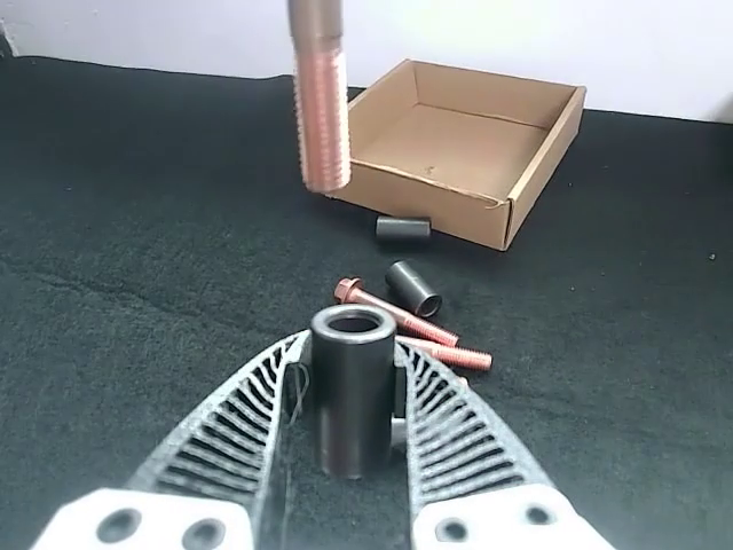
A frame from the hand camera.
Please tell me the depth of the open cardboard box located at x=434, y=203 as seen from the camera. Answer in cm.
33.9 cm
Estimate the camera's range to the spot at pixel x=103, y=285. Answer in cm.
35.0 cm
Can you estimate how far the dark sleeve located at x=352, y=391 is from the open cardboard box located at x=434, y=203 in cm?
23.5 cm
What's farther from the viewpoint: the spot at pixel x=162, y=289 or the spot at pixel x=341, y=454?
the spot at pixel x=162, y=289
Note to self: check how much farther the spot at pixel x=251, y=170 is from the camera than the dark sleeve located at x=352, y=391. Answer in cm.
31.7 cm
